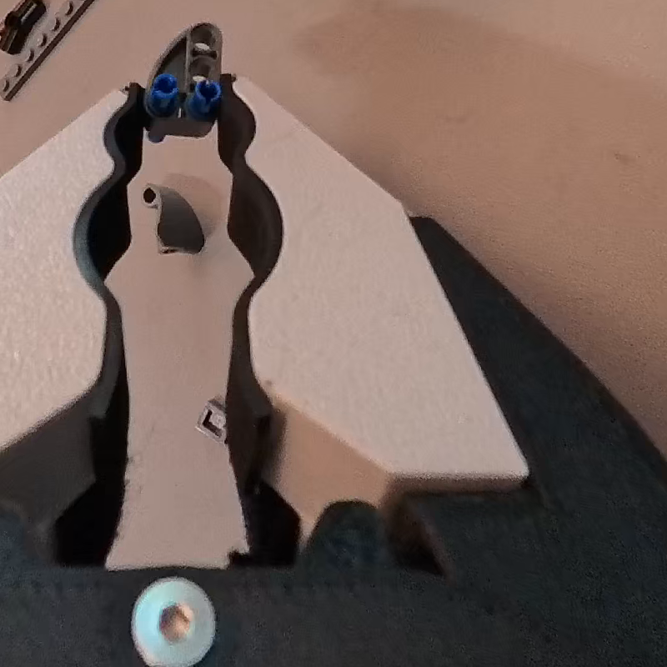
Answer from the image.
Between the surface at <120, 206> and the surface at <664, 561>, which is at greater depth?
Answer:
surface at <120, 206>
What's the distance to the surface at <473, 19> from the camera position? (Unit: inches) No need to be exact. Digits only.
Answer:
6
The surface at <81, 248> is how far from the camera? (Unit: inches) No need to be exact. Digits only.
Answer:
3
